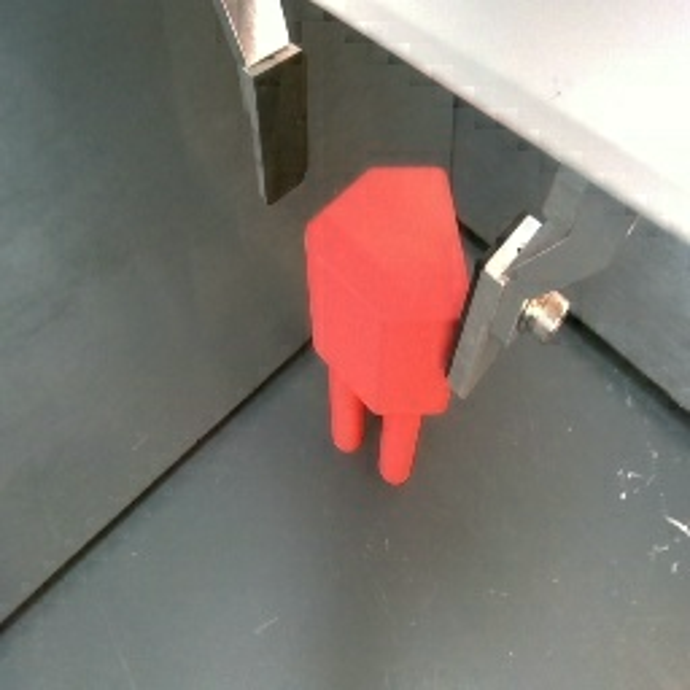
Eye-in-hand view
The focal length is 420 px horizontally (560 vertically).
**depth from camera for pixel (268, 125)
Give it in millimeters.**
135 millimeters

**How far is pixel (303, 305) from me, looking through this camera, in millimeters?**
230 millimeters

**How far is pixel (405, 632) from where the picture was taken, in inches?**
6.8 inches

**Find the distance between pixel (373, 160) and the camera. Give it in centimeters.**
24.7 centimeters

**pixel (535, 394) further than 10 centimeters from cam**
yes

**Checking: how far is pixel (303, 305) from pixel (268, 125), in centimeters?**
10.1 centimeters

